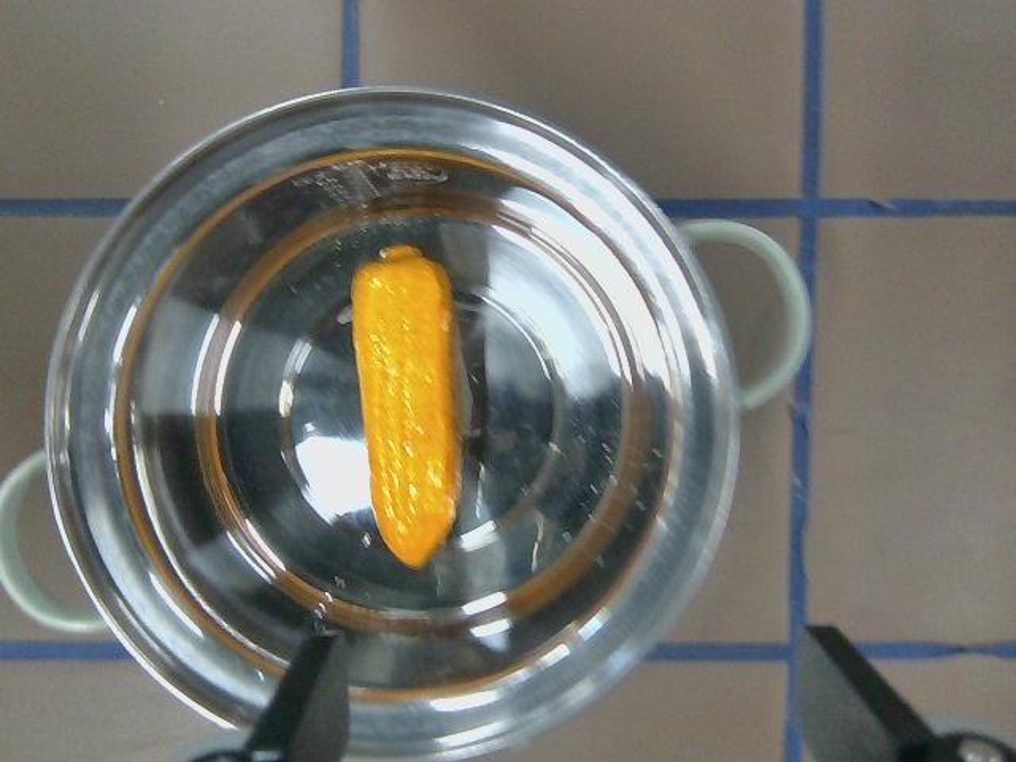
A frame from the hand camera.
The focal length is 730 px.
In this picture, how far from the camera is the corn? ~30.7 cm
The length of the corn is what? ~14.0 cm
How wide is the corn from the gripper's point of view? ~3.9 cm
